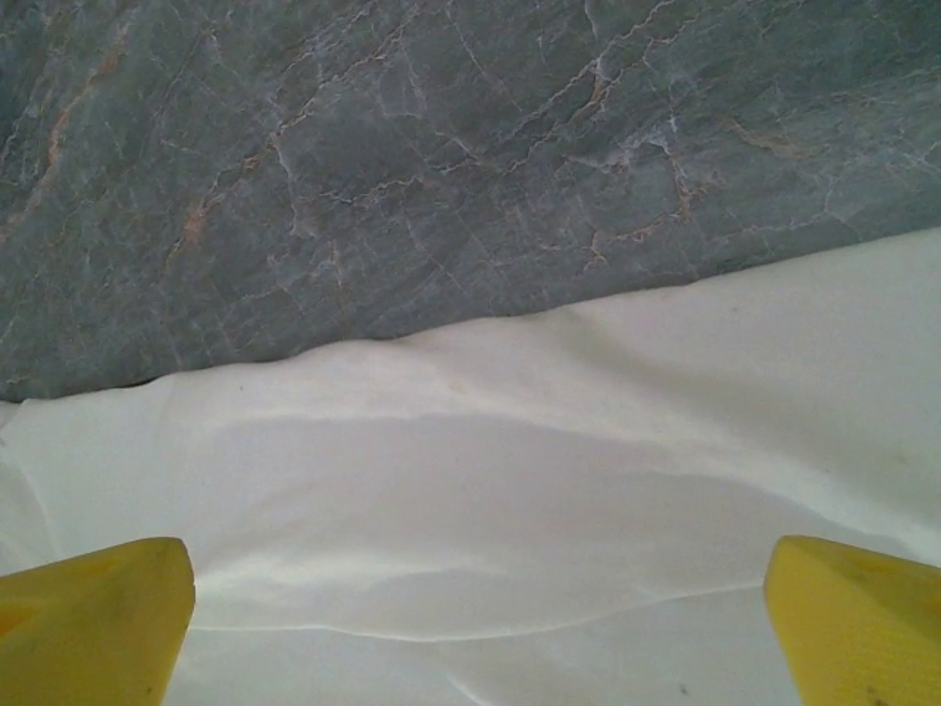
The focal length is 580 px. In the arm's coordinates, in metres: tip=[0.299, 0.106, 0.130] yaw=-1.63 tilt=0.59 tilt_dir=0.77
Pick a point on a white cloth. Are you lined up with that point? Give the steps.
White cloth: at (485, 500)
Going straight down, the gripper lands at: (624, 431)
Offset right in the picture ≈ -0.051 m
Offset up in the picture ≈ -0.032 m
Picture right, in the arm's axes = (cos(yaw), sin(yaw)) = (cos(-1.63), sin(-1.63)) = (-0.059, -0.998)
Picture up, in the arm's axes = (-sin(yaw), cos(yaw)) = (0.998, -0.059)
Move = offset right × picture right + offset up × picture up = -0.051 × (-0.059, -0.998) + (-0.032) × (0.998, -0.059) = (-0.029, 0.053) m
Goal = tip + move = (0.299, 0.106) + (-0.029, 0.053) = (0.270, 0.159) m
Length of the move = √((-0.029)² + 0.053²) = 0.060 m
Lined up (within 0.02 m)? 0.060 ≥ 0.02, so no
